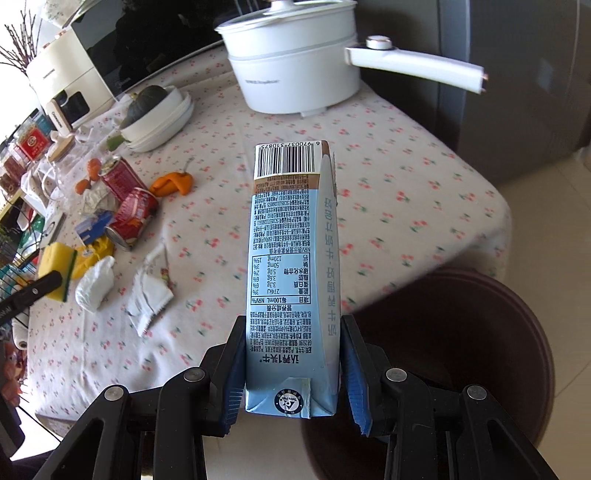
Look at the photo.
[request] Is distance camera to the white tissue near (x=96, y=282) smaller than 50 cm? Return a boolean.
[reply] True
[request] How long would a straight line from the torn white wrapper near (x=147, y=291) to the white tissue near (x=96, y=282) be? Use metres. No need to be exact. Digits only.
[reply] 0.09
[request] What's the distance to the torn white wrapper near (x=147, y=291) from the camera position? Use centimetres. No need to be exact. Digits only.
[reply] 26
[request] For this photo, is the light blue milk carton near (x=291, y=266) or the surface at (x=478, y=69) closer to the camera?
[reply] light blue milk carton near (x=291, y=266)
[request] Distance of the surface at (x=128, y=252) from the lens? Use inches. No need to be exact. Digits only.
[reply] 12
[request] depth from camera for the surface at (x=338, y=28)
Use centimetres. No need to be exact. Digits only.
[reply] 28
